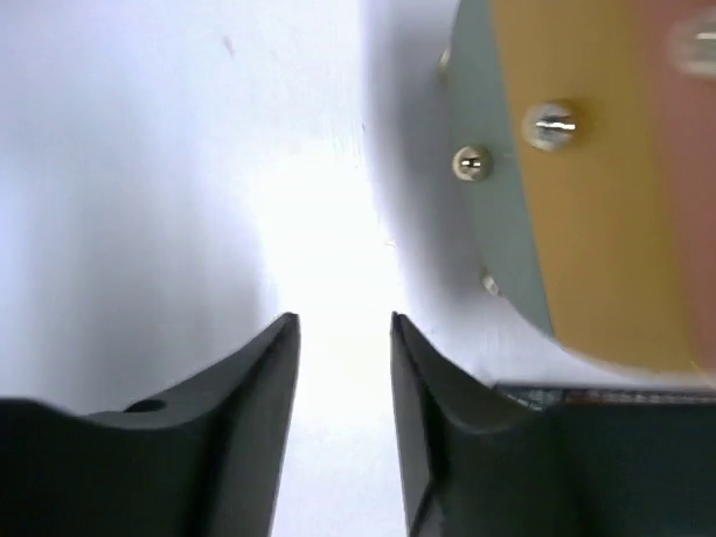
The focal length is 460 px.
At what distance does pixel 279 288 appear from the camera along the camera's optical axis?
0.316 metres

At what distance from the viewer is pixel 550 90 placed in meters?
0.207

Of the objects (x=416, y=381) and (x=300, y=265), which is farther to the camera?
(x=300, y=265)

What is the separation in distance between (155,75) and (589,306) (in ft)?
0.985

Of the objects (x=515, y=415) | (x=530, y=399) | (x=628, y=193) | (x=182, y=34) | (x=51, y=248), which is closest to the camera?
(x=515, y=415)

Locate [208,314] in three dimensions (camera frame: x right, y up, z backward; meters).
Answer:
(-0.100, -0.031, -0.306)

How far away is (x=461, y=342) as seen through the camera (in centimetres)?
34.2

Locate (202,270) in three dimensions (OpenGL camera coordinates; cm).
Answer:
(-10.4, -0.1, -30.6)

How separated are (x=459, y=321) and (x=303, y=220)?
138 millimetres

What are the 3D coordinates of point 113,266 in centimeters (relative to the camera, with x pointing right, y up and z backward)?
(-15.8, 0.1, -29.5)

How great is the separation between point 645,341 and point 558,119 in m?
0.103

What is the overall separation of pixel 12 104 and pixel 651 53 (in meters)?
0.346

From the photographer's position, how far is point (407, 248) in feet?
1.102

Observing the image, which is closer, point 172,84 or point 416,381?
point 416,381

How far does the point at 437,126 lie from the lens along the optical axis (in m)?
0.345

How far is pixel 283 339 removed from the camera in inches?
4.76

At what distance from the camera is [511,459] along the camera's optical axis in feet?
0.136

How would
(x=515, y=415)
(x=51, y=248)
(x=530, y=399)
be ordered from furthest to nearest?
(x=530, y=399), (x=51, y=248), (x=515, y=415)

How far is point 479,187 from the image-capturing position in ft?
0.976

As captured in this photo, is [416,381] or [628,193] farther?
[628,193]

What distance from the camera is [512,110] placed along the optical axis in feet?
0.784

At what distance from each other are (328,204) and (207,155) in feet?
0.289

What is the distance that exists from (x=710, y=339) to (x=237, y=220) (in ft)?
0.868
